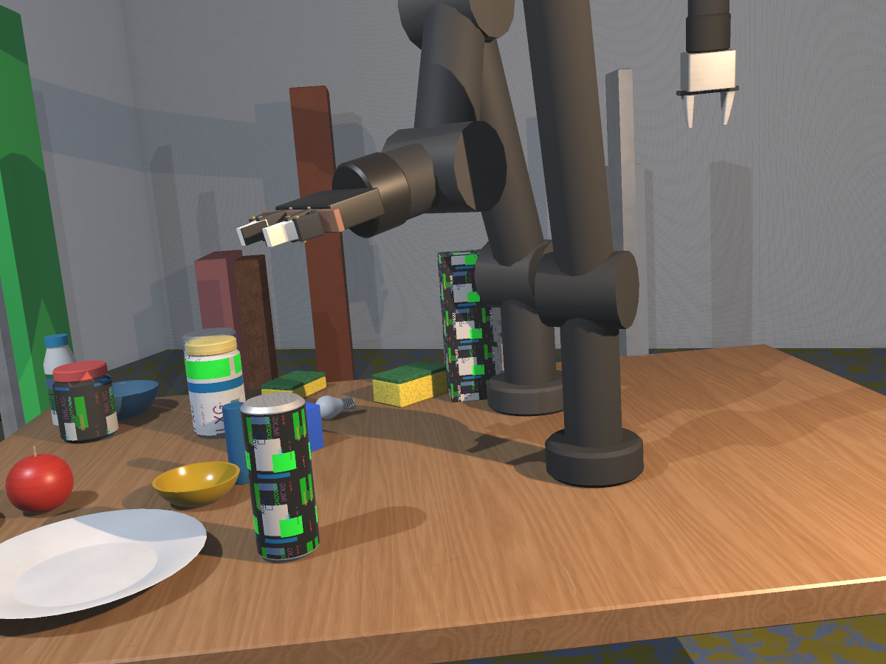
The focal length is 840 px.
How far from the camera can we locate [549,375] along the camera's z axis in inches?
42.18

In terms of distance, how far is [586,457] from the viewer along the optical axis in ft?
2.624

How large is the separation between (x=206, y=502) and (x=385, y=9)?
12.844 ft

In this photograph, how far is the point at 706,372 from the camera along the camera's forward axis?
120.3cm

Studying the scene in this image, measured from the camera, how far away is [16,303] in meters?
1.982

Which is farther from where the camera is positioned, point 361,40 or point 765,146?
point 361,40

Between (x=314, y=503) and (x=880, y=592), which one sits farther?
(x=314, y=503)

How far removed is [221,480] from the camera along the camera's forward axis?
2.864 ft

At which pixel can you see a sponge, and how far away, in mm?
(409, 384), 1136 mm

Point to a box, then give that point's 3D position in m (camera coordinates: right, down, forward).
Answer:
[464, 327], at (0.029, -0.005, 1.122)

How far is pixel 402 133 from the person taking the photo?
0.849 m

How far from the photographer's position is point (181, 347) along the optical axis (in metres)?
5.090

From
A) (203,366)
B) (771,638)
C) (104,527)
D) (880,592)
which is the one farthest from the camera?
(771,638)

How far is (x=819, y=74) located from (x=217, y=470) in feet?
12.089

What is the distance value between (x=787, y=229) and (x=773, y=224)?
0.219 ft

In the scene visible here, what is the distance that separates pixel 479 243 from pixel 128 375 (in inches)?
78.51

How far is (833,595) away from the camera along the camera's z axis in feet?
1.977

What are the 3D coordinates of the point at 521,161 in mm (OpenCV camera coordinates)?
(93, -201, 990)

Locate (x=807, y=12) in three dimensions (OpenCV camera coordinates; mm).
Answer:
(1614, -1415, 3711)
